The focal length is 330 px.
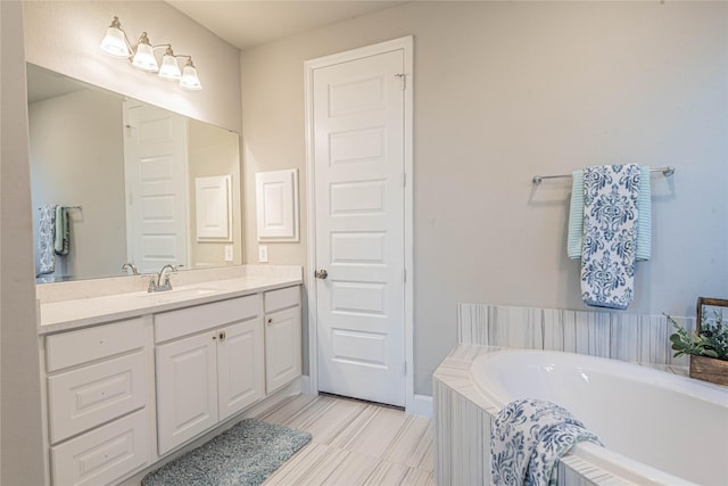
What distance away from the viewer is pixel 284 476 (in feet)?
5.48

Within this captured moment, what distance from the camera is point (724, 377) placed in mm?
1384

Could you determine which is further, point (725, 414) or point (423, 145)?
point (423, 145)

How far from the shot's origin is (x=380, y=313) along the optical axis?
2.35 m

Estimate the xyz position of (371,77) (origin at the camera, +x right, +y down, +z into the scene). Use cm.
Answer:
(5, -114, 231)

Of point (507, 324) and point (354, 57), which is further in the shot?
point (354, 57)

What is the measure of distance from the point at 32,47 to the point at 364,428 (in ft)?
8.70

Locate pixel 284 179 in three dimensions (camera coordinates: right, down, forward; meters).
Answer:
(-0.62, -0.50, 2.61)

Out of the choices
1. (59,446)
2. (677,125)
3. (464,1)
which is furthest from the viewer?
(464,1)

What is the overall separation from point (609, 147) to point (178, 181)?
261cm

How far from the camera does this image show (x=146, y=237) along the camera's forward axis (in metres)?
2.08

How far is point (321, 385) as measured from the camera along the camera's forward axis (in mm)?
2557

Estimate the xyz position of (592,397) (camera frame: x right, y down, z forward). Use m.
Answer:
(1.08, 0.73, 1.59)

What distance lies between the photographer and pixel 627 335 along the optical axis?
174 cm

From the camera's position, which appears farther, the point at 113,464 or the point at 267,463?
the point at 267,463

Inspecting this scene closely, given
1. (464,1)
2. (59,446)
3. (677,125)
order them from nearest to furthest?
1. (59,446)
2. (677,125)
3. (464,1)

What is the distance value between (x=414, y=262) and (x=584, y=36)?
1.56 metres

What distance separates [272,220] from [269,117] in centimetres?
82

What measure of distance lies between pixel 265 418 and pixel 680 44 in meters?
3.13

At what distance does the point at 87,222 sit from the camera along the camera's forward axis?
1.81m

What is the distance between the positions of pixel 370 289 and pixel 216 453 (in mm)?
1295

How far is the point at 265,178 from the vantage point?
8.82 ft

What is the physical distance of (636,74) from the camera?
170 cm
